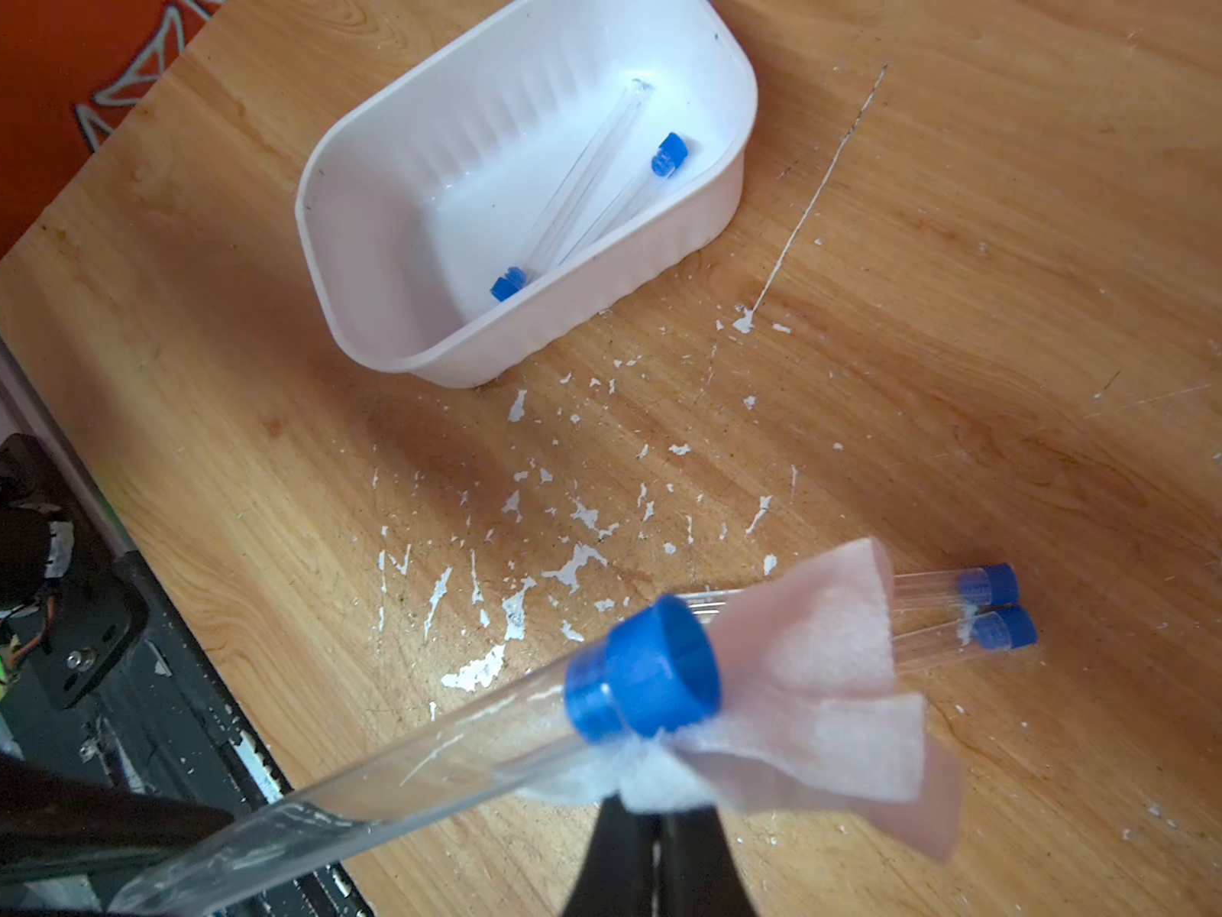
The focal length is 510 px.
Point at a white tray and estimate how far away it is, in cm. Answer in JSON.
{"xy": [431, 176], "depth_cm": 34.3}
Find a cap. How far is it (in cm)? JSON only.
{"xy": [655, 670], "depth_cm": 7.2}
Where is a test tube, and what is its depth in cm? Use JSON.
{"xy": [554, 224], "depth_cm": 32.8}
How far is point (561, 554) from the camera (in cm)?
28.2
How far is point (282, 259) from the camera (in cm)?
37.7
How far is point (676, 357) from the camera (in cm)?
29.5
